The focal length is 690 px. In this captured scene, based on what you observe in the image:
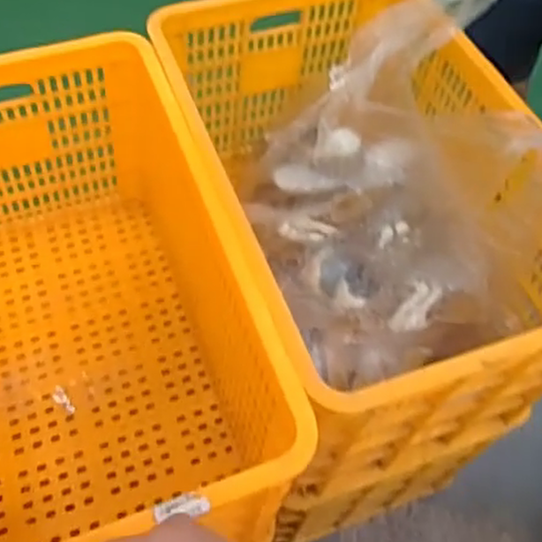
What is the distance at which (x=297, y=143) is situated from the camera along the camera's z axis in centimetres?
103.4

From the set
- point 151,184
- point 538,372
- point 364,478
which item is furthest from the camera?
point 151,184

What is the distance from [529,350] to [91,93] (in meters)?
0.651

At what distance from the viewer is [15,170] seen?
1034mm

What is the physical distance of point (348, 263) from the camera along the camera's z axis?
95.4 cm

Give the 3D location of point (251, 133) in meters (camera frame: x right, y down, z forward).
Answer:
(-0.036, -0.247, 1.207)

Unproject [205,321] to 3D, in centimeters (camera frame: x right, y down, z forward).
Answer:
(-10.3, 7.4, 107.3)

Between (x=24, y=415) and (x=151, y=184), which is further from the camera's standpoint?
(x=151, y=184)

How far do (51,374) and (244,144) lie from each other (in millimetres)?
509

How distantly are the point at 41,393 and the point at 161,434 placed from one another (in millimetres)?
185

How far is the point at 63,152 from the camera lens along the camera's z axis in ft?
3.388

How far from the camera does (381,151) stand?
3.292ft

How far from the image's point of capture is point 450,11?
915 millimetres

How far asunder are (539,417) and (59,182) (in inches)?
41.45

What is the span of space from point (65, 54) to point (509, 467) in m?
1.131

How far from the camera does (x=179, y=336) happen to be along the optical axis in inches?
42.31

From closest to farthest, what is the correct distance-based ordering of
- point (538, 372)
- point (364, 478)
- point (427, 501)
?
1. point (538, 372)
2. point (364, 478)
3. point (427, 501)

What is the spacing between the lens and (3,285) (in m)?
1.090

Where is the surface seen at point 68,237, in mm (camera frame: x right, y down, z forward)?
(-342, -58, 1137)

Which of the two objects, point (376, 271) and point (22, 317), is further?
point (22, 317)

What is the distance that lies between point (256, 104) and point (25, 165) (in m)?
0.399

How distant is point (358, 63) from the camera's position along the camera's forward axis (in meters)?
1.000

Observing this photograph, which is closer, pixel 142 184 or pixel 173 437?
pixel 173 437
